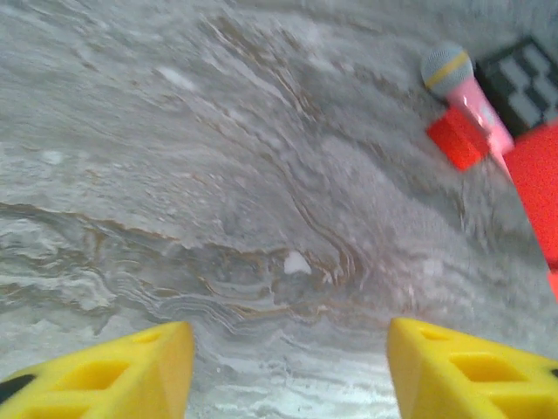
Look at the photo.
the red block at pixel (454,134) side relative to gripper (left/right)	Right
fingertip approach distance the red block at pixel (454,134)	11 in
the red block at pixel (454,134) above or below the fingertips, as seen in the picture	Above
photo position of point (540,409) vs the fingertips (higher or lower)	Lower
